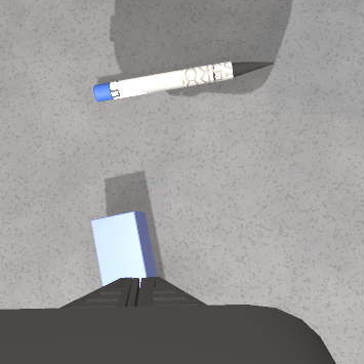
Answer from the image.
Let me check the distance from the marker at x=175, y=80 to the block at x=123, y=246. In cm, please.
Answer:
About 11.8 centimeters.
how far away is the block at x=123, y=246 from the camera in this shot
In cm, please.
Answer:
Close to 23.4 centimeters.
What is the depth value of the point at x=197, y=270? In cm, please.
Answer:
Around 26.1 centimeters.
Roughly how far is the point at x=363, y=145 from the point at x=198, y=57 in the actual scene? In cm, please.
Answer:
About 13.0 centimeters.
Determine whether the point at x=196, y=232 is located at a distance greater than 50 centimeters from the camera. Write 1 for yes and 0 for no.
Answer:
0
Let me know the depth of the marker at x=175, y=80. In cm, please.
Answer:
26.4 centimeters or so.
